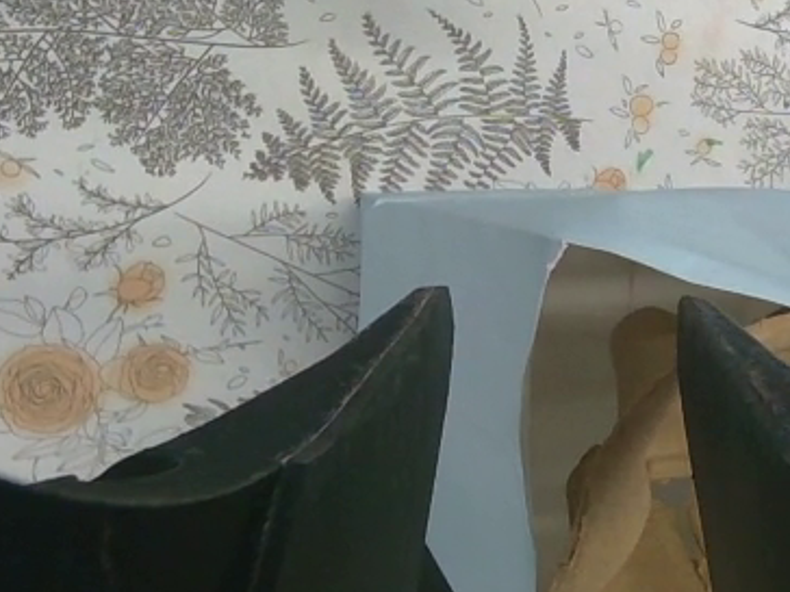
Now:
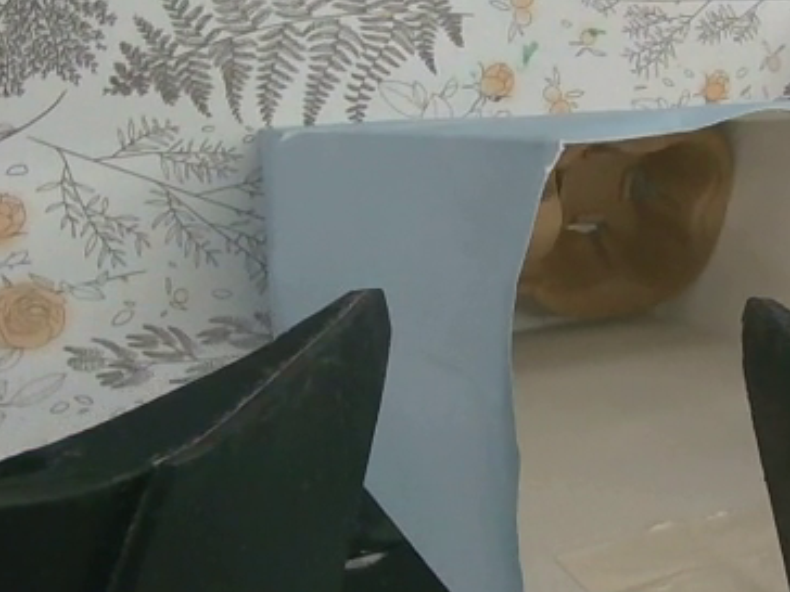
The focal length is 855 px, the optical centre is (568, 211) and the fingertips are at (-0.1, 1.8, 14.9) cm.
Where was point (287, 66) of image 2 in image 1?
[410, 161]
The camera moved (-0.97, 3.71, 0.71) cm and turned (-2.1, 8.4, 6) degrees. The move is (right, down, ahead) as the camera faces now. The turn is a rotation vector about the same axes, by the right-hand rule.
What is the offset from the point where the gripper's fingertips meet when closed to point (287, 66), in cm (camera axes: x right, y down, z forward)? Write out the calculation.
In image 1: (410, 161)
Lens distortion: small
With the camera's turn undone = (410, 161) rotated by (2.1, -8.4, -6) degrees = (269, 151)
Disparity in y = 151 − 66 = 85 px
Pixels from centre = 151 − 211 = -60 px
Depth = (focal length × move down − pixels from centre × move ahead) / disparity = (855 × 3.71 − (-60) × 0.71) / 85 = (3172.05 − (-42.6)) / 85 = 3214.65 / 85 = 37.8 cm
Right of the camera = (x − centre x) × depth / focal length = (287 − 568) × 37.8 / 855 = -12.4 cm
Down from the camera = (y − centre y) × depth / focal length = (66 − 211) × 37.8 / 855 = -6.4 cm
From the fingertips = (right, down, depth) − fingertips = (-12.4, -6.4, 37.8) − (-0.1, 1.8, 14.9) = (-12.3, -8.2, 22.9) cm
Between the fingers? no
